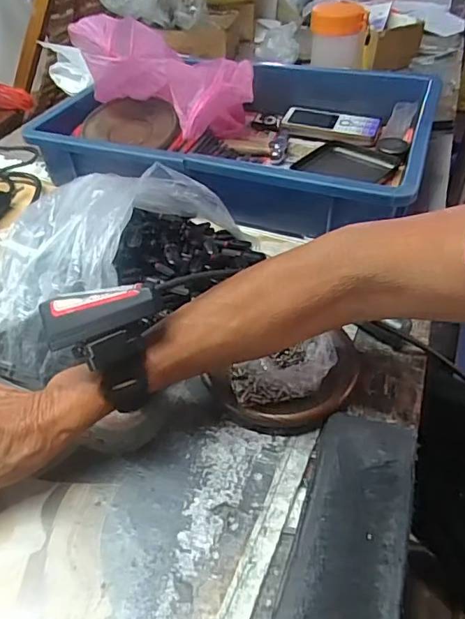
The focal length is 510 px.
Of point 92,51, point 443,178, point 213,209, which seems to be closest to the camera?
point 213,209

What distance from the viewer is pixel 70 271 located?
382 millimetres

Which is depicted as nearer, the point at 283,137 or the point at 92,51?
the point at 92,51

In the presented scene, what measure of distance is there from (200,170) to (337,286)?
250mm

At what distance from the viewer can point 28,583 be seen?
29.4 cm

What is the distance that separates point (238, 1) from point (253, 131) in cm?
41.5

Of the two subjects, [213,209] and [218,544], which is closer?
[218,544]

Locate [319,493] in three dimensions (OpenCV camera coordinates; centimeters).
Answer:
(5.2, 11.0, 31.9)

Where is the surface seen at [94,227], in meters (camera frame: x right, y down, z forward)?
(-0.107, -0.064, 0.384)

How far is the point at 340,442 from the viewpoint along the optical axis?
34.5 cm

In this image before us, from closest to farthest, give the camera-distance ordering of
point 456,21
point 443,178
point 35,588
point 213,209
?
point 35,588
point 213,209
point 443,178
point 456,21

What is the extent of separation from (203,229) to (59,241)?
0.145m

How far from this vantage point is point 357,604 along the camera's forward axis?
0.912 feet

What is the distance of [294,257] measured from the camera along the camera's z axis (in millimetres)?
304

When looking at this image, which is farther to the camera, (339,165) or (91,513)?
(339,165)

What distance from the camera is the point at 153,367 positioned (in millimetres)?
309

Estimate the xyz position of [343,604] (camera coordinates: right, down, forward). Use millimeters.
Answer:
(57, 152, 278)

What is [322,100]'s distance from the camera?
66.7cm

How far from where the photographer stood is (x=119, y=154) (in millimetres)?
516

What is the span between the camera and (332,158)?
61.5 cm

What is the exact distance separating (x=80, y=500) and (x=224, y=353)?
0.134 meters

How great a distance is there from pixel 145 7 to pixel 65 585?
2.796 ft

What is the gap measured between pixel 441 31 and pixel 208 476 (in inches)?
38.70
